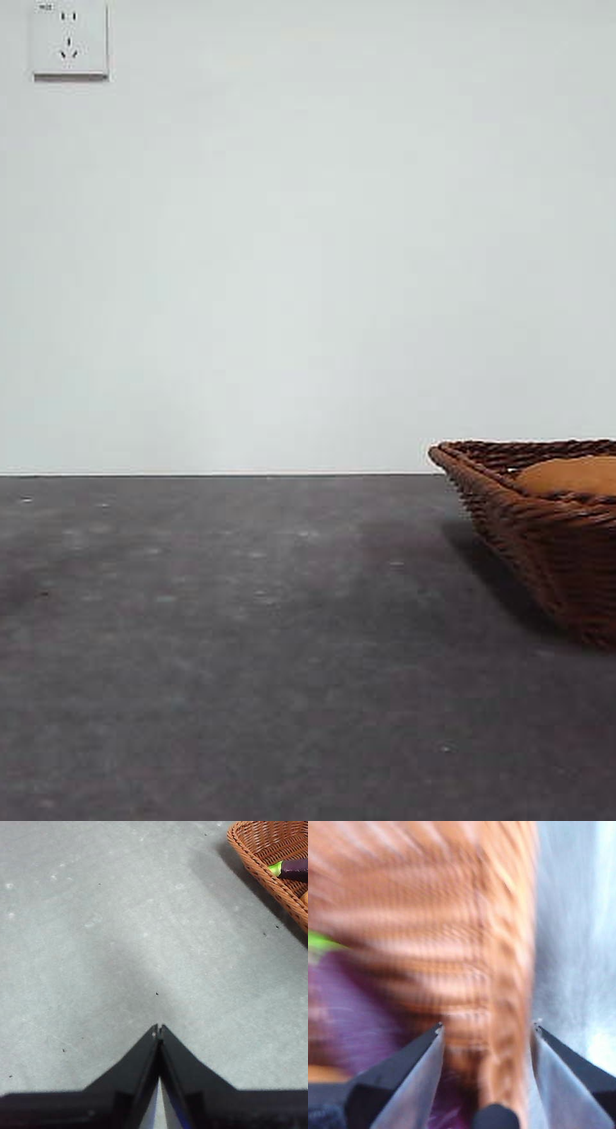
| hand-cam up/down offset from the gripper axis to the basket at x=475, y=936 | 3 cm up. |
| the eggplant at x=339, y=1013 L/R of the fingertips | Left. |
| axial distance tip to the basket at x=475, y=936 | 5 cm. |
